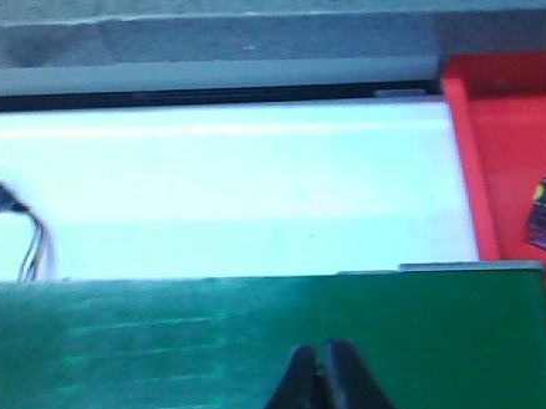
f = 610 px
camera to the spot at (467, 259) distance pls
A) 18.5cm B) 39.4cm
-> B) 39.4cm
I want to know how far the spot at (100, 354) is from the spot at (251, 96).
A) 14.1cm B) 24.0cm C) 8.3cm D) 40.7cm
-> B) 24.0cm
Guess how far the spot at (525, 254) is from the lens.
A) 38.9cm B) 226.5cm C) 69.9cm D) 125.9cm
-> A) 38.9cm
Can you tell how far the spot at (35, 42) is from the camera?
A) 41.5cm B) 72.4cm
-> A) 41.5cm
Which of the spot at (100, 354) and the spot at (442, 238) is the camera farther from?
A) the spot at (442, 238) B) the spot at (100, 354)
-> A) the spot at (442, 238)
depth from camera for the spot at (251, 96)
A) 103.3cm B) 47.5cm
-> B) 47.5cm
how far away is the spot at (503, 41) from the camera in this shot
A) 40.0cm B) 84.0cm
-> A) 40.0cm
